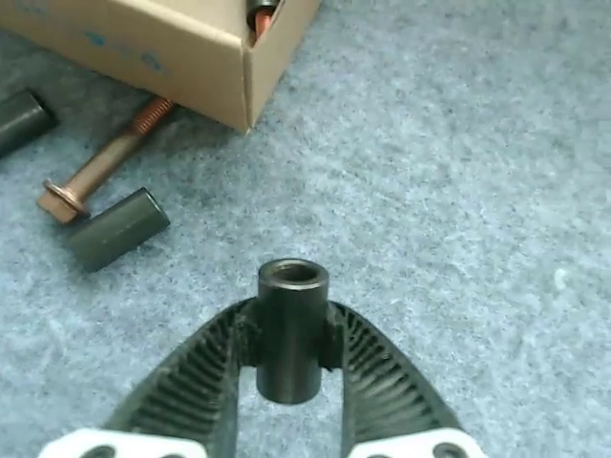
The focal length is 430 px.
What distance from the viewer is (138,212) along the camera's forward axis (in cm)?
16.3

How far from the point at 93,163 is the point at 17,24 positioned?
0.07 metres

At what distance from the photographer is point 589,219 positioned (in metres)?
0.19

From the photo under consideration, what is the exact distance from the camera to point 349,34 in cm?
20.9

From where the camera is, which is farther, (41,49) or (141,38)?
(41,49)

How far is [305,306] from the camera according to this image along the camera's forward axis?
0.11 metres

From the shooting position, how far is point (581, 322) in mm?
181

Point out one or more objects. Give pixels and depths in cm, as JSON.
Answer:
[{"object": "sleeve", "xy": [293, 287], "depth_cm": 10.4}]

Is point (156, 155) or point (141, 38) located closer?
point (141, 38)

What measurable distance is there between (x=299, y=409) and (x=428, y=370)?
53mm

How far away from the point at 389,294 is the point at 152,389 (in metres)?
0.11

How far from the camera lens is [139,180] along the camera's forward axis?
18.1cm

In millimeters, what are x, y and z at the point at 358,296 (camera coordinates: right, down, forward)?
(17, 27, 175)

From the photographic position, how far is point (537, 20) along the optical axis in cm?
22.1

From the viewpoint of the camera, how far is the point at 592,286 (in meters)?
0.18

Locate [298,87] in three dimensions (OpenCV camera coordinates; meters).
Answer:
(-0.008, -0.066, 0.199)

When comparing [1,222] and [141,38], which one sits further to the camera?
[1,222]

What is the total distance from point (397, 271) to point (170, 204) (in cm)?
9.9
